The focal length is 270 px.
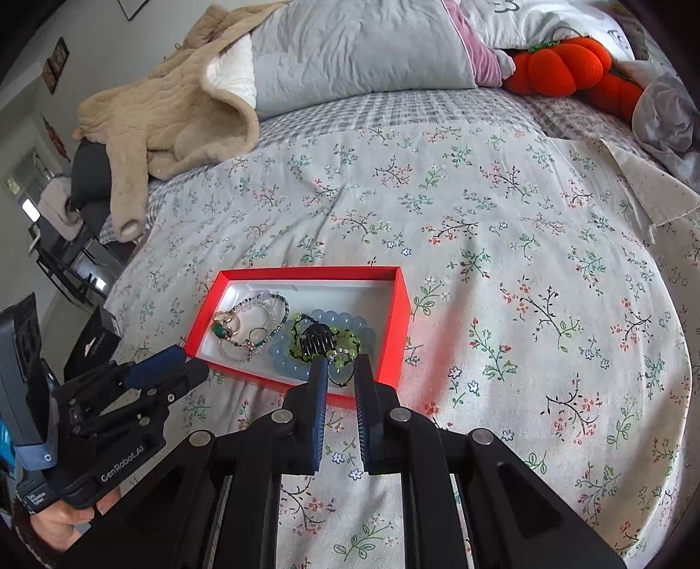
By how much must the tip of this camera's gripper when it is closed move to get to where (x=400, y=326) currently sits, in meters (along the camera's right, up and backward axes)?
(0.040, 0.015, -0.057)

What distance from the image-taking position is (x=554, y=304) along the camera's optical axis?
0.179m

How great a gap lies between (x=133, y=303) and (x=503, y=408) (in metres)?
0.558

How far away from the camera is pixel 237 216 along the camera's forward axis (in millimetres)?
442

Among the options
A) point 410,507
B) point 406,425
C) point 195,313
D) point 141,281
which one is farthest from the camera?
point 141,281

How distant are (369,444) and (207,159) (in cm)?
66.6

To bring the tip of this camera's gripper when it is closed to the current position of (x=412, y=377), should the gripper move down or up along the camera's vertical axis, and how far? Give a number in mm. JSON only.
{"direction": "down", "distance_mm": 25}

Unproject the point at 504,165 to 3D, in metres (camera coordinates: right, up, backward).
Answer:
(0.219, 0.176, -0.285)

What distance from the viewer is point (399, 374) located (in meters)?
0.193

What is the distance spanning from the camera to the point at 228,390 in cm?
24.3

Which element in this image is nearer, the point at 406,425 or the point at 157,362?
the point at 406,425

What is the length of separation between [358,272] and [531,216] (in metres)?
0.227

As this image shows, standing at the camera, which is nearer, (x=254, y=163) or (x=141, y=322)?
(x=141, y=322)

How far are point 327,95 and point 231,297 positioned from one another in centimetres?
61.9

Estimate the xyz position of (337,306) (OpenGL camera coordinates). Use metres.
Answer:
(-0.004, -0.007, -0.203)

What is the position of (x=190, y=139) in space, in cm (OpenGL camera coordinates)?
(-51.7, 53.1, -69.5)

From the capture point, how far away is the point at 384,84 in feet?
1.675

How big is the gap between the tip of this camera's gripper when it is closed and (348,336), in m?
0.046

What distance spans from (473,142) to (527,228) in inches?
6.70

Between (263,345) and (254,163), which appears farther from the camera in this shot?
(254,163)

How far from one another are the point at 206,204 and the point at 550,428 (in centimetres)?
66.9

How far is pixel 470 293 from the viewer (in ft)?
0.686

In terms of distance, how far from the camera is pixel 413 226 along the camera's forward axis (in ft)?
0.897

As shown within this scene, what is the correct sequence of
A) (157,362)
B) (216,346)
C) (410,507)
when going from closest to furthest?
(410,507) < (157,362) < (216,346)

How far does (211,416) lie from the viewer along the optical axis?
9.01 inches

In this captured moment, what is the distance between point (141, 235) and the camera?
2.388ft

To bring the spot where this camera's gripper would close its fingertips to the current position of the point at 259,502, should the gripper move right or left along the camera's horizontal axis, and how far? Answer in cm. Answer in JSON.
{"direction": "left", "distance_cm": 1.9}
